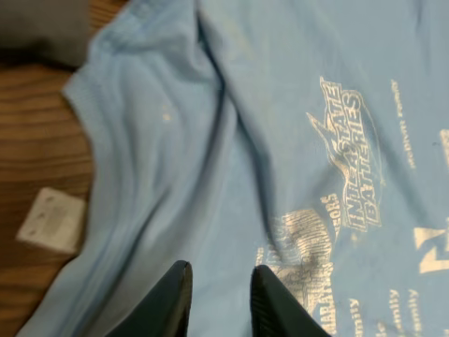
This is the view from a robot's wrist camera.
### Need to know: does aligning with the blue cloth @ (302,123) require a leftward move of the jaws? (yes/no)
No.

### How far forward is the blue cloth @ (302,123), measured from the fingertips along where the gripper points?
~0.145 m.

